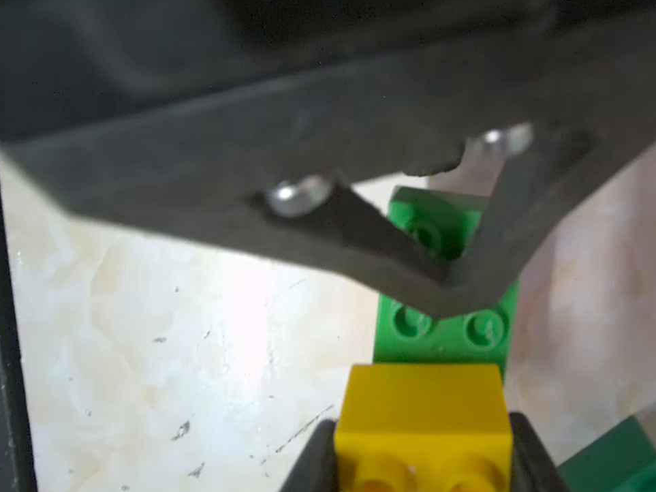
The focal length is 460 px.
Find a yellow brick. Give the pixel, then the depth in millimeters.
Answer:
(425, 469), 86 millimeters

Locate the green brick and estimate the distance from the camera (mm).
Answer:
[445, 336], 98 mm

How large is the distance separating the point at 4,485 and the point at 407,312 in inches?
6.28

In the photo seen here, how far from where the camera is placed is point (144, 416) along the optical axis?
17.2cm

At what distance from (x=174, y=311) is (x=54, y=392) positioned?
49mm

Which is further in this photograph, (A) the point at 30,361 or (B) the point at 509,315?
(A) the point at 30,361

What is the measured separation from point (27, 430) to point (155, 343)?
5.5cm

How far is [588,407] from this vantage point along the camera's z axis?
14.0cm

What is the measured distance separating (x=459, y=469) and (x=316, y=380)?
0.079 meters

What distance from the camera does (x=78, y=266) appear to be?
0.163 m

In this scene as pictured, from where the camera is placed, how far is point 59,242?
16.2 cm

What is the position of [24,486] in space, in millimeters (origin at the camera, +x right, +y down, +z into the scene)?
(-96, 72, 187)

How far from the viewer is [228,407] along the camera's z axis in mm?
166

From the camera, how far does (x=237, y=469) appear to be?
0.560 ft

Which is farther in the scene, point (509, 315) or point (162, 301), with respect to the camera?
point (162, 301)

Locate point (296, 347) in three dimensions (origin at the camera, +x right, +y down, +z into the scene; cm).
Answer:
(-0.8, 2.9, 15.5)

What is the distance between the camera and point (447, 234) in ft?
0.321

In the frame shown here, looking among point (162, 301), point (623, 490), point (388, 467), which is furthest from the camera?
point (162, 301)

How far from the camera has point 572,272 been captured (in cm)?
13.0
